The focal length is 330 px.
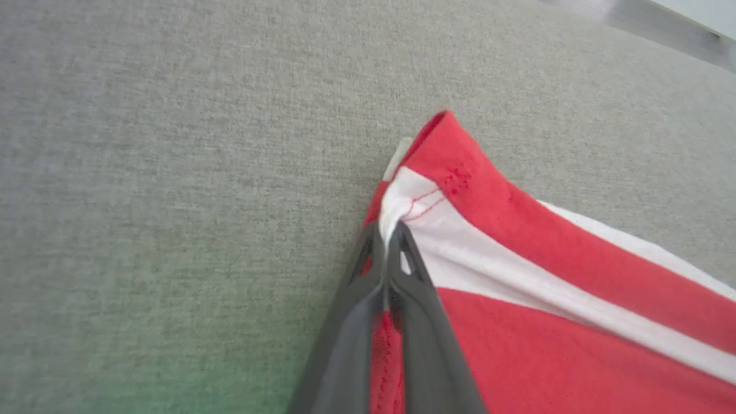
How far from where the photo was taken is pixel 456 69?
0.498 ft

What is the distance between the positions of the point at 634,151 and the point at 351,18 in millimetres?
159

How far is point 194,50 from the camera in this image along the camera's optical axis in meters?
0.115

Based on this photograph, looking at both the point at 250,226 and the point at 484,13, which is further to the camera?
the point at 484,13

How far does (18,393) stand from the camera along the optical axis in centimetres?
7.3

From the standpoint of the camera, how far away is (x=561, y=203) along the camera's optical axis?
0.142 m

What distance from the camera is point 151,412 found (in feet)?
0.260

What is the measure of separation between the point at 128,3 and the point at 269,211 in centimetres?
9.0

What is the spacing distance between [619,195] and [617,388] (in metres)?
0.087

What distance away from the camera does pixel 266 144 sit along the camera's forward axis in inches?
4.38

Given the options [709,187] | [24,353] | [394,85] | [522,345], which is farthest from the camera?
[709,187]

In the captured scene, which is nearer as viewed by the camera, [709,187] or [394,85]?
[394,85]

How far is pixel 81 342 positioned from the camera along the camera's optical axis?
0.260 ft

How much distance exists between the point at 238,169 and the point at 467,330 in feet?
0.291

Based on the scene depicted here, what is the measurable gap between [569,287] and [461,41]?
0.120 metres

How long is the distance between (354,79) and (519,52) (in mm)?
97

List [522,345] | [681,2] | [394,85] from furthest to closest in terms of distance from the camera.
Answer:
[681,2], [394,85], [522,345]

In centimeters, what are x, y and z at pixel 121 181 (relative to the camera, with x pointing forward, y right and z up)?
(9.4, -6.9, 0.7)

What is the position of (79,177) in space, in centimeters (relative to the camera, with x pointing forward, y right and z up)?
(9.1, -7.9, 0.8)

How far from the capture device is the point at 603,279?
0.412ft

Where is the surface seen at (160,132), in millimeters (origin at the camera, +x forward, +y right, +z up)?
(102, -63, 23)

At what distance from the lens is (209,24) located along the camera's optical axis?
121 mm

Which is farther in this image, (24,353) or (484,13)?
(484,13)
